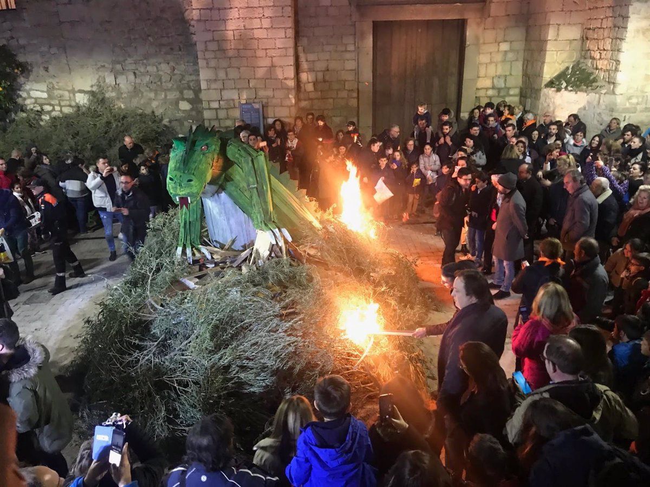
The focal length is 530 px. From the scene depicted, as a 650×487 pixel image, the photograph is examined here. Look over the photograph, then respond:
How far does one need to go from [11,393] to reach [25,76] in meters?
11.9

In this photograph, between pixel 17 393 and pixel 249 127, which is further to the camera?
pixel 249 127

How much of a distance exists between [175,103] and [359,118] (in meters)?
4.50

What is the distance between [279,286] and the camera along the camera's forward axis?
16.1 feet

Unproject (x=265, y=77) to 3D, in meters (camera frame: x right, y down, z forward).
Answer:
(-1.28, -3.59, 11.42)

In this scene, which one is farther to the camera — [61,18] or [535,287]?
[61,18]

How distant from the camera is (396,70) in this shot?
13.1 metres

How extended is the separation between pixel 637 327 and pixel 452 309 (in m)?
2.59

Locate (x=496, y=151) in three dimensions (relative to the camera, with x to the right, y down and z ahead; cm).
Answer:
(352, -188, 1086)

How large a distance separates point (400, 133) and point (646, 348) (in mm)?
10499

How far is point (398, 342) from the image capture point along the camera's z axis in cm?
496

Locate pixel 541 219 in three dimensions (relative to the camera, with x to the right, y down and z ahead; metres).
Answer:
(3.38, -0.37, 8.29)

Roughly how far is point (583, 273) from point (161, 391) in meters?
3.93

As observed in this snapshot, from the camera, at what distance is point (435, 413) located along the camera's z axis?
3.56 m

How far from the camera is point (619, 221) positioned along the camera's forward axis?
719cm

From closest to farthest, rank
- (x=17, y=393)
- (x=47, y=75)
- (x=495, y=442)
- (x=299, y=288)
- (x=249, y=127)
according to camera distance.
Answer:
(x=495, y=442), (x=17, y=393), (x=299, y=288), (x=249, y=127), (x=47, y=75)

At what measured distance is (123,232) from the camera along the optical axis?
26.2ft

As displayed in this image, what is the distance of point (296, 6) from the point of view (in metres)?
12.1

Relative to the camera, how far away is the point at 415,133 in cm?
1111

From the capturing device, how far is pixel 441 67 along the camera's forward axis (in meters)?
13.1

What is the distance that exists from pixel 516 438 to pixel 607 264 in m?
3.65

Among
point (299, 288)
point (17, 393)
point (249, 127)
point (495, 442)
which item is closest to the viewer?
point (495, 442)

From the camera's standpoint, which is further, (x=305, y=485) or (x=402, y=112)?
(x=402, y=112)
